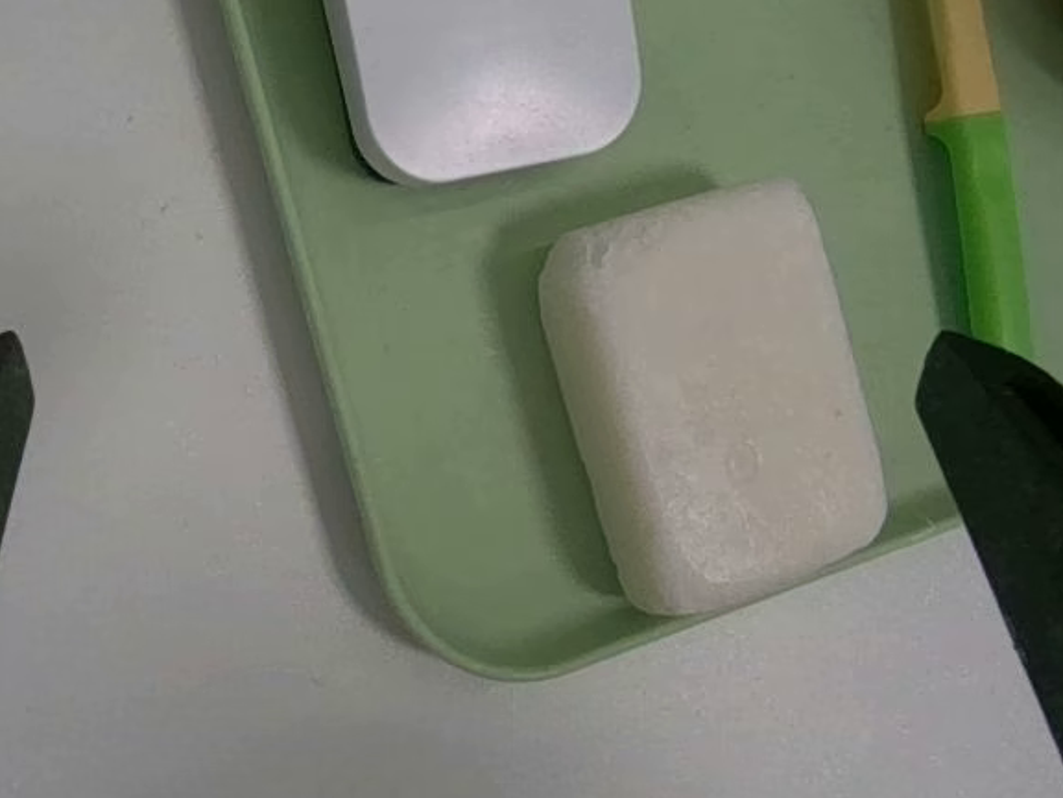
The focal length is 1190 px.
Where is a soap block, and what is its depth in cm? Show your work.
Location: (696, 327)
Edges: (661, 208), (771, 591)
Span in the image = sqrt((771 - 661)**2 + (591 - 208)**2) = 398 px
Physical span ~ 8.5 cm
Distance = focal length * physical span / span in the image = 1190 * 8.5 / 398 = 25.4 cm
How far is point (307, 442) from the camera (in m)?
0.26
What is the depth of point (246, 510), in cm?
25.6
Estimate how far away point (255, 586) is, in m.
0.26
